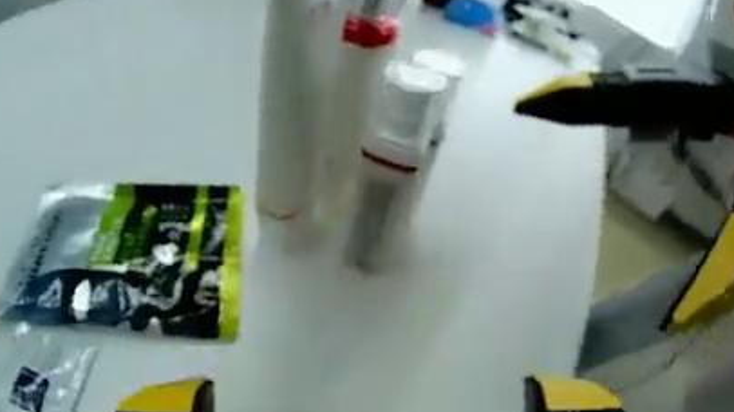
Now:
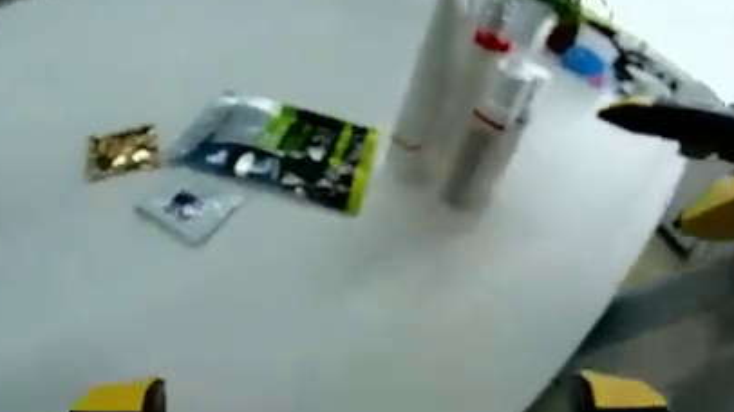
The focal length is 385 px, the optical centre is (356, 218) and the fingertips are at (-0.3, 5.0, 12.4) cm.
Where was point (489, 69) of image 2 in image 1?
[371, 80]
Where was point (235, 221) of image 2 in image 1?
[89, 393]
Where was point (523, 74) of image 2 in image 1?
[427, 80]
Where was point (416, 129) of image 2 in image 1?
[286, 190]
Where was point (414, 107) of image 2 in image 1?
[277, 160]
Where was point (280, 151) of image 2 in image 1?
[120, 265]
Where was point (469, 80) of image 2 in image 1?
[344, 100]
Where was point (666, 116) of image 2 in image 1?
[613, 96]
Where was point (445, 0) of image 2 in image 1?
out of view
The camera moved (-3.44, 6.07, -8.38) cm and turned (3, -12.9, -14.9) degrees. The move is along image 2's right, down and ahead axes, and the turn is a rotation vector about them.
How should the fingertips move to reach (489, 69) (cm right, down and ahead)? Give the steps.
In image 1: (371, 80)
Lens distortion: too large to triangulate
Depth by eye ≈ 27.4 cm
Right of the camera ≈ 10.4 cm
Down from the camera ≈ -11.8 cm
From the fingertips = (right, down, depth) - fingertips = (10.4, -11.8, 27.4) - (-0.3, 5.0, 12.4) = (10.7, -16.8, 15.0) cm
Between the fingers? no
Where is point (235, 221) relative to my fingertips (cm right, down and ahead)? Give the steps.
In image 1: (89, 393)
Lens distortion: too large to triangulate
Depth by eye ≈ 24.6 cm
Right of the camera ≈ -8.0 cm
Down from the camera ≈ 0.2 cm
From the fingertips = (right, down, depth) - fingertips = (-8.0, 0.2, 24.6) - (-0.3, 5.0, 12.4) = (-7.7, -4.8, 12.2) cm
Between the fingers? no
